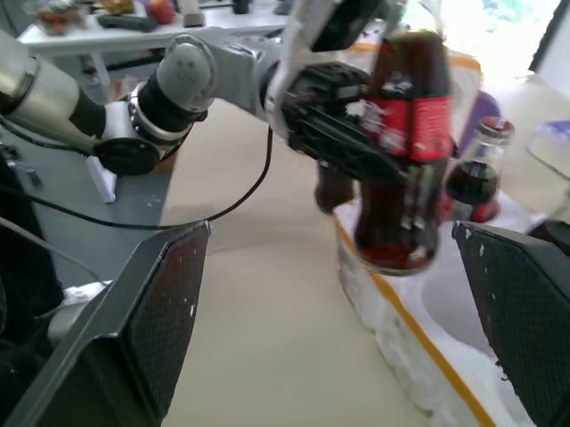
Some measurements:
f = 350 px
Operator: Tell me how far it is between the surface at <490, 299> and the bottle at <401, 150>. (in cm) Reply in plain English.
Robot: Taking depth into account, the surface at <490, 299> and the bottle at <401, 150> are 11.4 centimeters apart.
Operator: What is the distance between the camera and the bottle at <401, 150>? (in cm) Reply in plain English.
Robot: Relative to the camera, the bottle at <401, 150> sits at a depth of 18.4 centimeters.
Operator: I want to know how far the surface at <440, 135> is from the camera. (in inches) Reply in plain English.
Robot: From where the picture was taken, the surface at <440, 135> is about 7.1 inches away.
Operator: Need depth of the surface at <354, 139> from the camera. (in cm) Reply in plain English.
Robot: The surface at <354, 139> is at a depth of 19.9 centimeters.
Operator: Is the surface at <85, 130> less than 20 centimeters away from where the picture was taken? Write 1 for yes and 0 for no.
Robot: 0
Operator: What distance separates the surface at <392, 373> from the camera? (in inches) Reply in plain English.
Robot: The distance between the lens and the surface at <392, 373> is 12.7 inches.
